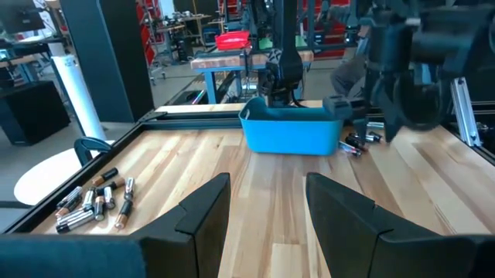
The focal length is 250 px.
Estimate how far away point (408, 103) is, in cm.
33.6
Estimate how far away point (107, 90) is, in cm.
298.1
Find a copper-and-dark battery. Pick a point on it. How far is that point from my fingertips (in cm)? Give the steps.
Where the fingertips would meet: at (272, 184), depth: about 11.0 cm
Copper-and-dark battery: at (121, 221), depth: about 36.7 cm
Forward = object depth - fingertip depth = 36.7 - 11.0 = 25.7 cm
Right of the fingertips: about -19.9 cm
Down from the fingertips: about 9.9 cm
Distance = sqrt(forward^2 + right^2 + down^2) = sqrt(25.7^2 + (-19.9)^2 + 9.9^2) = 34.0 cm
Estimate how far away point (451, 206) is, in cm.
34.5
